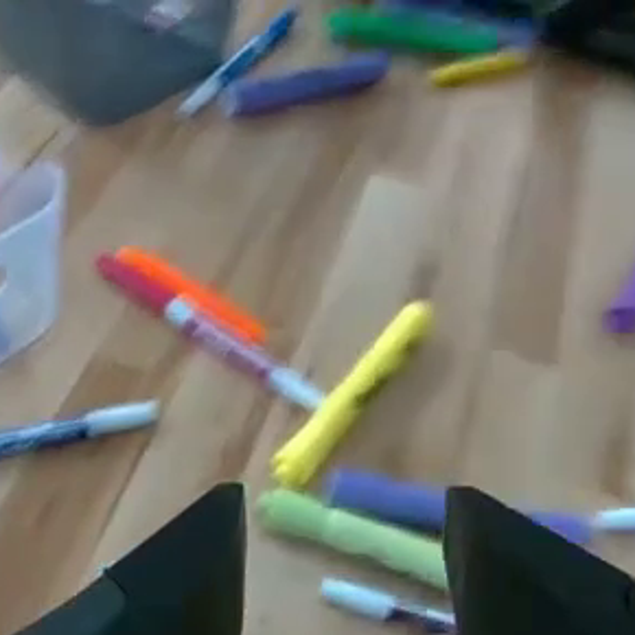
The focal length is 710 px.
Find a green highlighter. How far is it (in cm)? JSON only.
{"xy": [298, 515], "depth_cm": 29.7}
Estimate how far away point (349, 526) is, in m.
0.297
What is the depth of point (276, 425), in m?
0.333
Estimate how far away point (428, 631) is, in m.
0.293
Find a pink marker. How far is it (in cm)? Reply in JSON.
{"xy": [134, 283], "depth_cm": 35.2}
